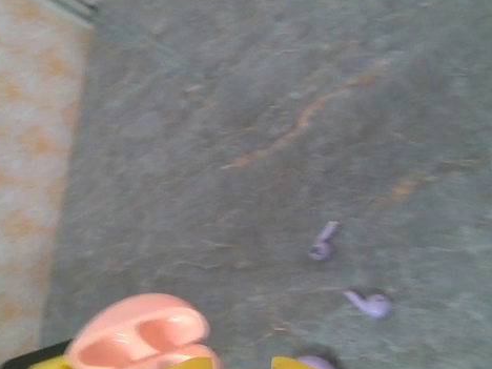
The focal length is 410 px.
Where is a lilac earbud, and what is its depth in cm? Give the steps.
Location: (377, 306)
Edges: (352, 302), (392, 308)
Apparent size = √((392 − 352)² + (308 − 302)²) = 40 px
Physical size ≈ 2.8 cm
Distance = focal length × physical size / apparent size = 410 × 2.8 / 40 = 28.7 cm
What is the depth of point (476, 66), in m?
0.27
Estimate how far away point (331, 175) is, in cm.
33.5
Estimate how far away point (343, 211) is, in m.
0.32
